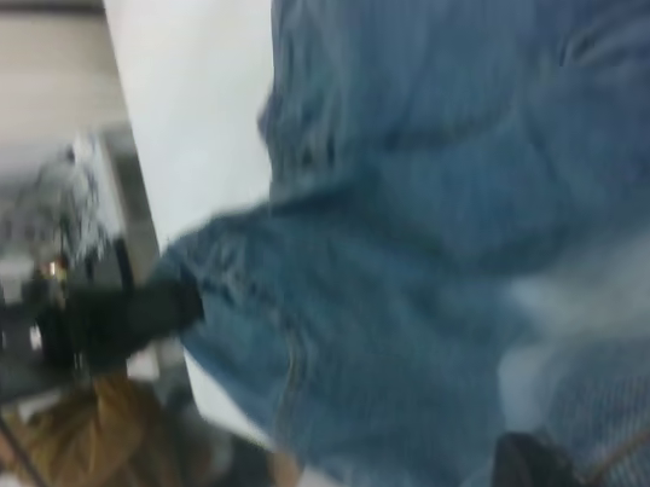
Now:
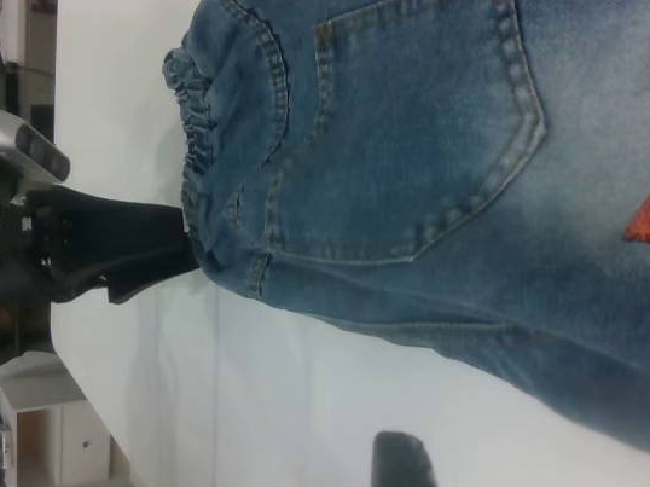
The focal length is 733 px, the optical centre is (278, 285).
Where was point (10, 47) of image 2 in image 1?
[112, 225]
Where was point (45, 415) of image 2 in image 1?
out of view
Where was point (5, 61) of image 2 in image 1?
[111, 238]
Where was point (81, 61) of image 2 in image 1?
[154, 146]
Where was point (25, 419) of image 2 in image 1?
out of view
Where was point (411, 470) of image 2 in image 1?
on the gripper
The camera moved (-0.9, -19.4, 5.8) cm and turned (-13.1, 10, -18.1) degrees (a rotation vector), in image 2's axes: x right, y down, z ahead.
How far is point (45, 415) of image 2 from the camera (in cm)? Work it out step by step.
Same point in image 1: out of view, so can't triangulate
Depth by eye ~ 318.8 cm
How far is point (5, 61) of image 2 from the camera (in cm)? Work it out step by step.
Same point in image 1: (111, 238)
Lens distortion: small
Corrected for the turn = (111, 238) rotated by (13.1, -10, 18.1) degrees = (13, -19)
Disparity in y = -19 - 61 = -80 px
Pixels from centre = -19 - 285 = -304 px
Depth = (focal length * move down - pixels from centre * move ahead) / disparity = (733 * (-19.4) - (-304) * 5.8) / (-80) = (-14220.2 - (-1763.2)) / (-80) = -12457 / (-80) = 155.7 cm
